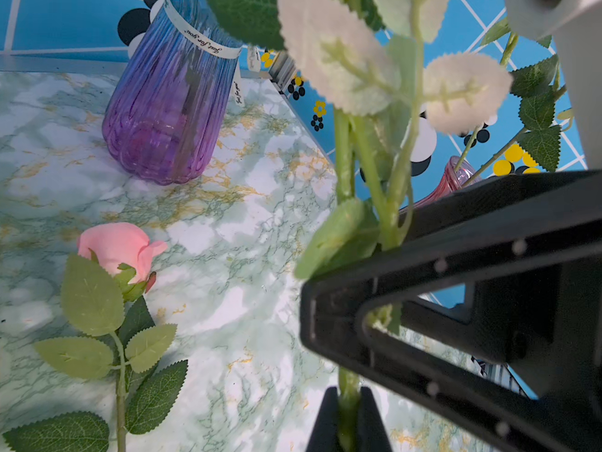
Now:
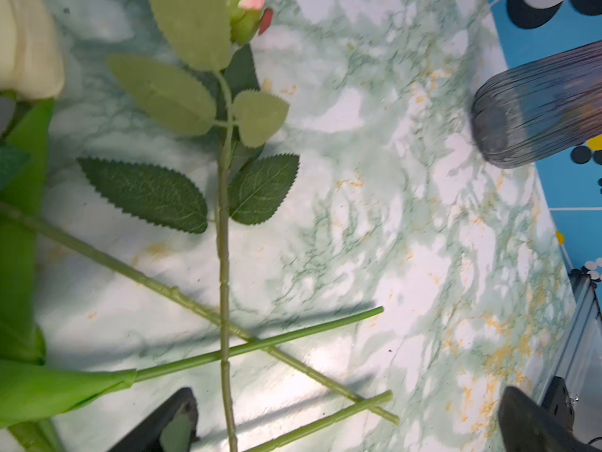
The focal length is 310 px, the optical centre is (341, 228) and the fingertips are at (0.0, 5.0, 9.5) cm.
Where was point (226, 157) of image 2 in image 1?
[122, 388]
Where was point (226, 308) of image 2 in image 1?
out of view
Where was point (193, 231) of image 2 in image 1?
out of view
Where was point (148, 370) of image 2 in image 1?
out of view
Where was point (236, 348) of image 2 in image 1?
out of view
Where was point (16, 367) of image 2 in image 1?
out of view
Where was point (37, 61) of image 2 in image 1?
out of view
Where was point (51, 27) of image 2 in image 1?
out of view
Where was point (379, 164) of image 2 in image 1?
[266, 335]
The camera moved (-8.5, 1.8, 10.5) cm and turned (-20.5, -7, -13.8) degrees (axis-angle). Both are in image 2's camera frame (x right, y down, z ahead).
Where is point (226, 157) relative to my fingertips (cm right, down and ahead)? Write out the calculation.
Match in image 1: (122, 388)
Lens distortion: small, but non-square pixels can throw off triangulation
Depth ~ 16.1 cm
Right of the camera ~ -6.0 cm
Down from the camera ~ -3.5 cm
From the fingertips = (right, down, depth) - fingertips = (-6.0, -3.5, 16.1) - (0.0, 5.0, 9.5) = (-6.0, -8.5, 6.6) cm
Is that point where the fingertips would close? no
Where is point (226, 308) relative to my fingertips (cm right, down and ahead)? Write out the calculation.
Match in image 1: out of view, so can't triangulate
Depth ~ 17.2 cm
Right of the camera ~ -6.4 cm
Down from the camera ~ 4.2 cm
From the fingertips = (right, down, depth) - fingertips = (-6.4, 4.2, 17.2) - (0.0, 5.0, 9.5) = (-6.4, -0.8, 7.7) cm
Is that point where the fingertips would close? no
